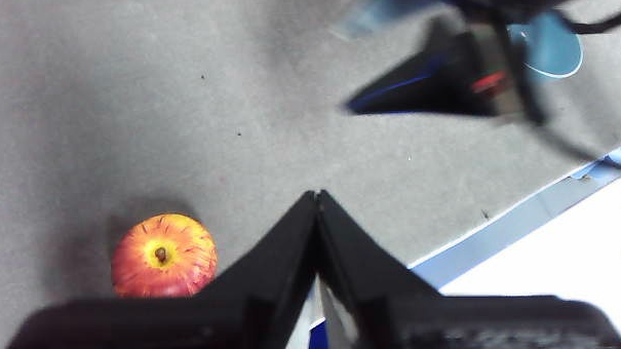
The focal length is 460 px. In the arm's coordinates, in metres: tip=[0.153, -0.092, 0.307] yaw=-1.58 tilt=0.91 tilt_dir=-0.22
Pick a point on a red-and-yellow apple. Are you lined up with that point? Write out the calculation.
Red-and-yellow apple: pixel (165, 255)
Going straight down, the gripper lands at: (219, 331)
Error right in the image ≈ -0.047 m
Error up in the image ≈ 0.045 m
Image right, in the arm's axes = (cos(yaw), sin(yaw)) = (cos(-1.58), sin(-1.58)) = (-0.009, -1.000)
Image up, in the arm's axes = (-sin(yaw), cos(yaw)) = (1.000, -0.009)
Move = error right × image right + error up × image up = -0.047 × (-0.009, -1.000) + 0.045 × (1.000, -0.009) = (0.045, 0.047) m
New position = tip + move = (0.153, -0.092) + (0.045, 0.047) = (0.198, -0.045) m
Length of the move = √(0.045² + 0.047²) = 0.065 m
Lined up (within 0.02 m)? 0.065 ≥ 0.02, so no
